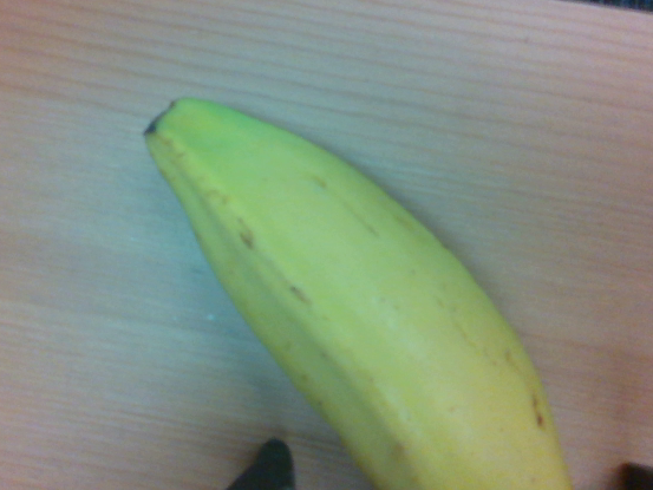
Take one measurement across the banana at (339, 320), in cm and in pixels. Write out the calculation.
Actual size ≈ 3.5 cm
Opposite edges: (281, 366), (439, 242)
Size in pixels = √((439 − 281)² + (366 − 242)²) = 201 px
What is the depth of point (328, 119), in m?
0.149
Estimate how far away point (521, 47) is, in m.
0.147
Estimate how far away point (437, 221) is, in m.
0.146
